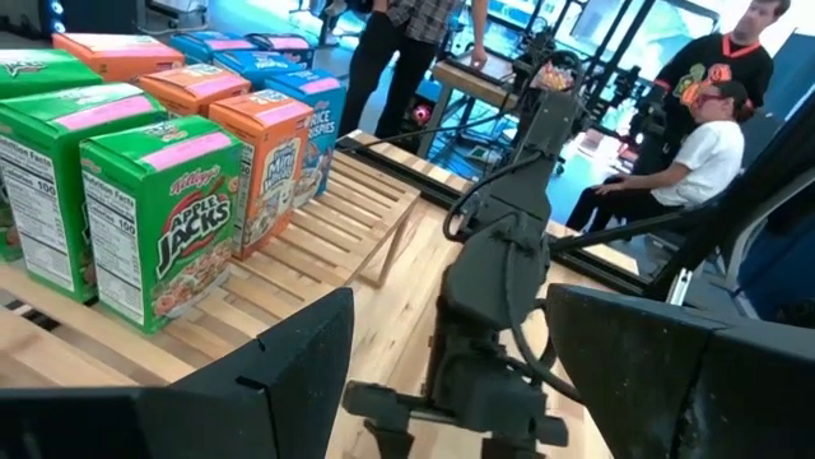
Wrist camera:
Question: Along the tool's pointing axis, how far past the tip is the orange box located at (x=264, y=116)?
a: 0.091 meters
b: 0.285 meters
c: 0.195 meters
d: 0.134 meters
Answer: c

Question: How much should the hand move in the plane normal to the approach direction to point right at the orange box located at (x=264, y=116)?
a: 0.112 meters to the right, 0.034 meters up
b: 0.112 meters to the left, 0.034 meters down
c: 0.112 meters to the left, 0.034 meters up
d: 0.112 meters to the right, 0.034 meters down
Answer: c

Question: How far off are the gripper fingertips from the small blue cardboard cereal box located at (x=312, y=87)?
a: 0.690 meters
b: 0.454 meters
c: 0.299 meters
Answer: c

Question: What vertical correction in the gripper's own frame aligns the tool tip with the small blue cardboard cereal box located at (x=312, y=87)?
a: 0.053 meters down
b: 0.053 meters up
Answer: b

